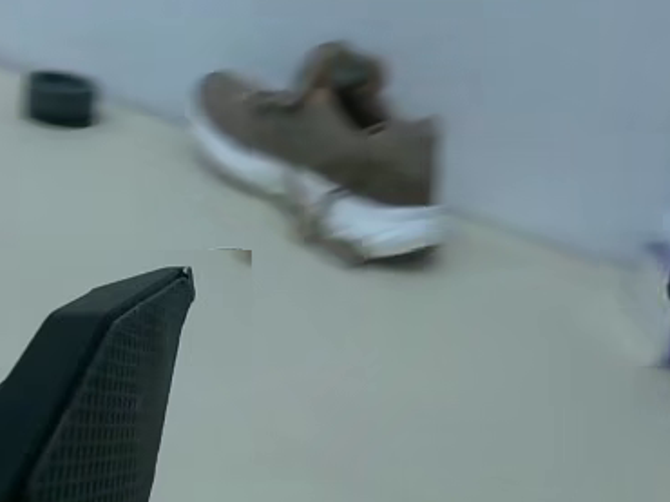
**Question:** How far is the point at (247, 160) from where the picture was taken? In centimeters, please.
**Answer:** 57.2 centimeters.

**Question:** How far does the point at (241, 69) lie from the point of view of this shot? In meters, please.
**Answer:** 0.657 meters.

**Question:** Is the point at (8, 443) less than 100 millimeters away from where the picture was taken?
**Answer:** Yes.

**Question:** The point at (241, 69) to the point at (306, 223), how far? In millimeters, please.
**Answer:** 196 millimeters.

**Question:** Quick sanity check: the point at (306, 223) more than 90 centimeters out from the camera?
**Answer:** No.

